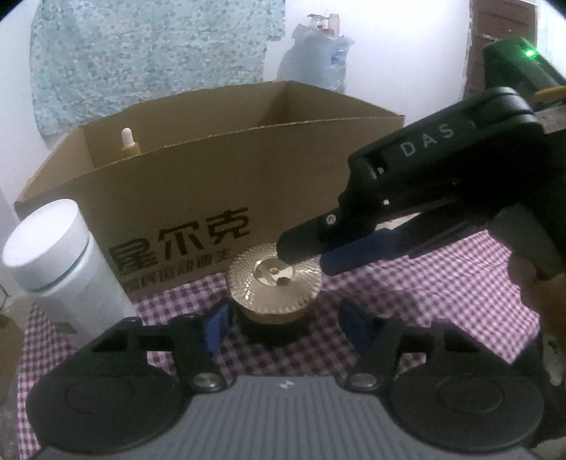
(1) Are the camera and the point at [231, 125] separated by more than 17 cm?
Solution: Yes
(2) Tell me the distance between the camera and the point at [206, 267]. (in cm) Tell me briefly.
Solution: Depth: 22.5 cm.
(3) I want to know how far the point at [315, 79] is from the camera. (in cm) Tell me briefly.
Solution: Depth: 132.7 cm.
